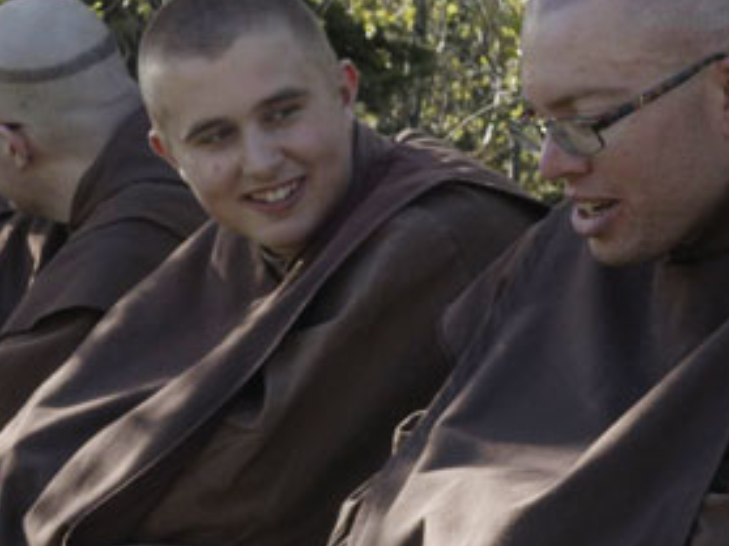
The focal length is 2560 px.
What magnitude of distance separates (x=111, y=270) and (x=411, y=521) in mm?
1781

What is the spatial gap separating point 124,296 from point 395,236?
2.91ft

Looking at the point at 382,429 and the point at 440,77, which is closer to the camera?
the point at 382,429

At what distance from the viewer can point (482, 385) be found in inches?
165

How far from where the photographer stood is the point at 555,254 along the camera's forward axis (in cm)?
435

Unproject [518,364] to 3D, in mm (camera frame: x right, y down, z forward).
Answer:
(252, 149, 4181)

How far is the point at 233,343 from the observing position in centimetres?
483

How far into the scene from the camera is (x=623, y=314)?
4089 mm

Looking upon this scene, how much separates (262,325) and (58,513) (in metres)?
0.51

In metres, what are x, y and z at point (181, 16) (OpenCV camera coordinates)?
(-0.35, -0.49, 5.00)

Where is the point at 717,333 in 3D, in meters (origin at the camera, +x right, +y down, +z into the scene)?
(0.52, 0.09, 3.74)

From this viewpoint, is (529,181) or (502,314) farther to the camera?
(529,181)

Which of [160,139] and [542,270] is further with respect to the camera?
[160,139]

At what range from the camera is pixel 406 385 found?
472 cm

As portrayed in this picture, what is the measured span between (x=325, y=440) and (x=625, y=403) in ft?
3.00

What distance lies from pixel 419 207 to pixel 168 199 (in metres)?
1.05

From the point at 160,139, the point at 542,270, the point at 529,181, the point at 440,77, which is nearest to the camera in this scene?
the point at 542,270

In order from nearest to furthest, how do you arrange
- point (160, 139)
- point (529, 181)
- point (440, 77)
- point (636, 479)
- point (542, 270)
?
point (636, 479) < point (542, 270) < point (160, 139) < point (529, 181) < point (440, 77)

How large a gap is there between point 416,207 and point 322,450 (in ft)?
1.64

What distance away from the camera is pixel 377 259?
472cm

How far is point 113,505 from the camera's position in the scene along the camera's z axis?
15.4 feet

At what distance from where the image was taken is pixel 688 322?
3.91m

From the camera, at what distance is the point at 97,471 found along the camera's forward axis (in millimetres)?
4797
